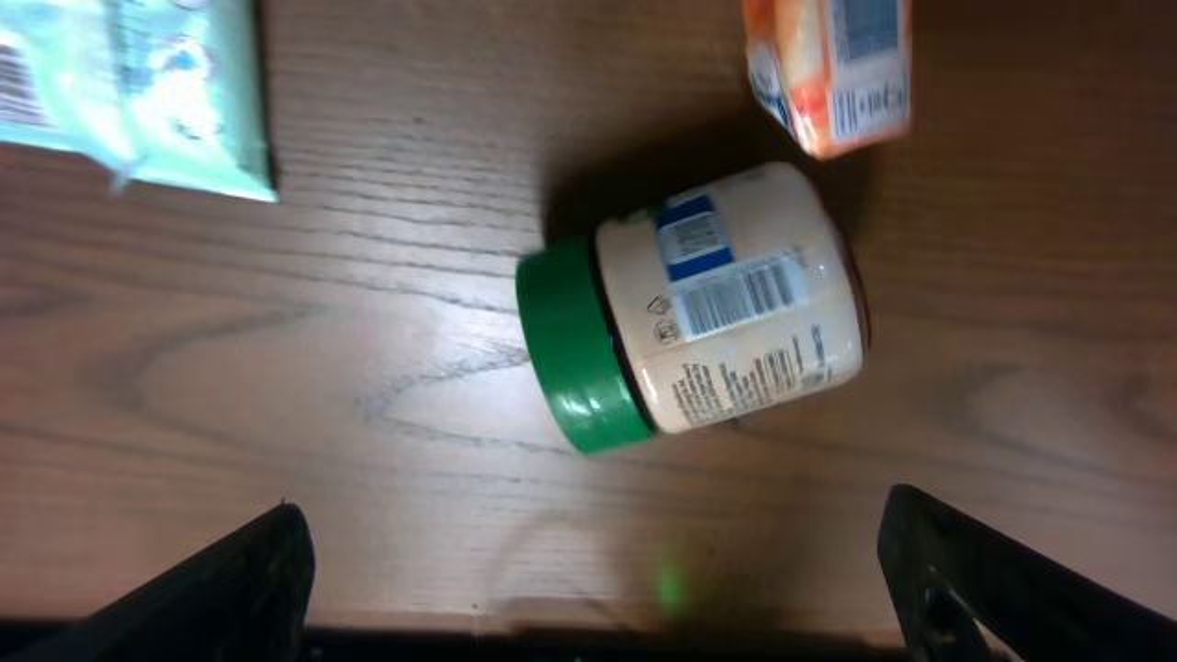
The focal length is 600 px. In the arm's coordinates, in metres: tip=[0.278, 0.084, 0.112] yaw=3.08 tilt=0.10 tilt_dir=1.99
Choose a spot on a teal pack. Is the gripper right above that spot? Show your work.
Teal pack: pixel (129, 72)
Going straight down, the gripper lands at: (572, 346)
Gap right in the picture ≈ -0.114 m
Gap up in the picture ≈ 0.060 m
Picture right, in the arm's axes = (cos(yaw), sin(yaw)) = (cos(3.08), sin(3.08)) = (-0.998, 0.062)
Picture up, in the arm's axes = (-sin(yaw), cos(yaw)) = (-0.062, -0.998)
Move = gap right * picture right + gap up * picture up = -0.114 * (-0.998, 0.062) + 0.060 * (-0.062, -0.998) = (0.110, -0.067) m
Goal = tip + move = (0.278, 0.084) + (0.110, -0.067) = (0.388, 0.017) m
Distance to move = sqrt(0.110^2 + (-0.067)^2) = 0.129 m
Lined up (within 0.02 m)? 0.129 >= 0.02, so no
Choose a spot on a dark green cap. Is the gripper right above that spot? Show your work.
Dark green cap: pixel (561, 313)
Going straight down, the gripper lands at: (572, 346)
Gap right in the picture ≈ -0.003 m
Gap up in the picture ≈ 0.007 m
Picture right, in the arm's axes = (cos(yaw), sin(yaw)) = (cos(3.08), sin(3.08)) = (-0.998, 0.062)
Picture up, in the arm's axes = (-sin(yaw), cos(yaw)) = (-0.062, -0.998)
Move = gap right * picture right + gap up * picture up = -0.003 * (-0.998, 0.062) + 0.007 * (-0.062, -0.998) = (0.003, -0.007) m
Goal = tip + move = (0.278, 0.084) + (0.003, -0.007) = (0.281, 0.077) m
Distance to move = sqrt(0.003^2 + (-0.007)^2) = 0.008 m
Lined up (within 0.02 m)? 0.008 < 0.02, so yes
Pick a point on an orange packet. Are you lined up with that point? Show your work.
Orange packet: pixel (828, 45)
Going straight down, the gripper lands at: (572, 346)
Gap right in the picture ≈ 0.054 m
Gap up in the picture ≈ 0.067 m
Picture right, in the arm's axes = (cos(yaw), sin(yaw)) = (cos(3.08), sin(3.08)) = (-0.998, 0.062)
Picture up, in the arm's axes = (-sin(yaw), cos(yaw)) = (-0.062, -0.998)
Move = gap right * picture right + gap up * picture up = 0.054 * (-0.998, 0.062) + 0.067 * (-0.062, -0.998) = (-0.058, -0.064) m
Goal = tip + move = (0.278, 0.084) + (-0.058, -0.064) = (0.220, 0.020) m
Distance to move = sqrt((-0.058)^2 + (-0.064)^2) = 0.086 m
Lined up (within 0.02 m)? 0.086 >= 0.02, so no
